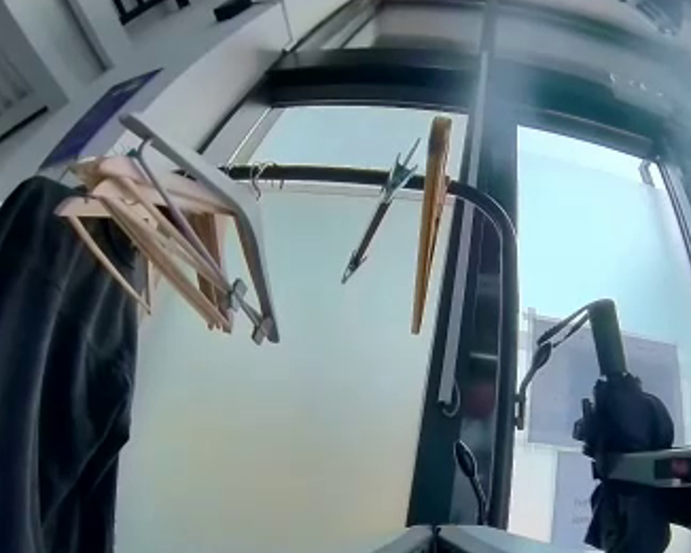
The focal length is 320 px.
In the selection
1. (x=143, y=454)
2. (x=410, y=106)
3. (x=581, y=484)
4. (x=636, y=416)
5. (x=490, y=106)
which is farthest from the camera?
(x=410, y=106)

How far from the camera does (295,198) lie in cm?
99.7

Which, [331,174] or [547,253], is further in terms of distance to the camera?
[547,253]

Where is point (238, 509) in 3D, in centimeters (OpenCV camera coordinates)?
(-24.8, 45.4, 55.0)

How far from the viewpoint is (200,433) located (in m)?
0.66

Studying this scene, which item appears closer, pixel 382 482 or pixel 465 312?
pixel 382 482

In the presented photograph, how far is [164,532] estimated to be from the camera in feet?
1.82

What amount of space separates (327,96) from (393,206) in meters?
0.77

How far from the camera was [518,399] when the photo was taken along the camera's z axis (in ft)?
0.95

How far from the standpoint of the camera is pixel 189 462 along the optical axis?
2.064ft

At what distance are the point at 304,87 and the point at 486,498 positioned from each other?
1.56 m

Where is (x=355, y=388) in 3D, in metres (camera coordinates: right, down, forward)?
(0.014, 0.228, 0.635)

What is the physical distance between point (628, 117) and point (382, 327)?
1348 millimetres

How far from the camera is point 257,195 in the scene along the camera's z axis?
0.51 m

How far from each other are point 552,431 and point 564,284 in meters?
0.38

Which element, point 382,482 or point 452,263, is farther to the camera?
point 452,263

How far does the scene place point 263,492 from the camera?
0.56 m

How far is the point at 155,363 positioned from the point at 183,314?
0.14 meters

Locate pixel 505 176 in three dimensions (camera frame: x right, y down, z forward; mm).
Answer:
(462, -325, 914)

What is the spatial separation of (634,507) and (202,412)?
801mm

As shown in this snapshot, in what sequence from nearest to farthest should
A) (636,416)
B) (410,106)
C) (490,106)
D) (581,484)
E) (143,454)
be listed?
(636,416)
(581,484)
(143,454)
(490,106)
(410,106)

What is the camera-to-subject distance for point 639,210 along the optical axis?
2.582 feet

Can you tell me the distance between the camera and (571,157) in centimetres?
95.4
